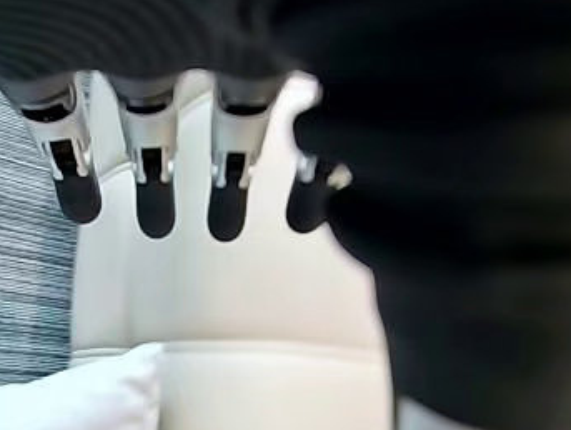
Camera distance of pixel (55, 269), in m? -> Pixel (55, 269) sits about 0.612 metres away.
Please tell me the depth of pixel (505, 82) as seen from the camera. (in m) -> 0.052 metres, roughly.
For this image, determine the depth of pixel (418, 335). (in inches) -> Looks like 2.3 inches.
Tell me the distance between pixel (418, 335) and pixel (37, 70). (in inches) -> It's about 3.1 inches.
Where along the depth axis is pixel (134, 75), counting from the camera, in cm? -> Somewhere near 9.3 centimetres.
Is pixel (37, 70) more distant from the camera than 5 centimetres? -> Yes.
